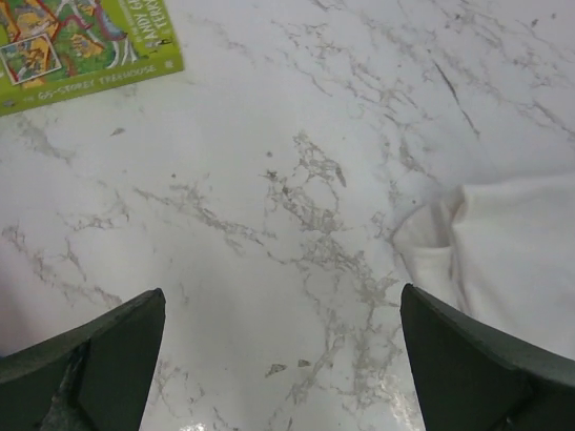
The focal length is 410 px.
The distance from the fingertips to the white cloth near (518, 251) is 22.7 cm.
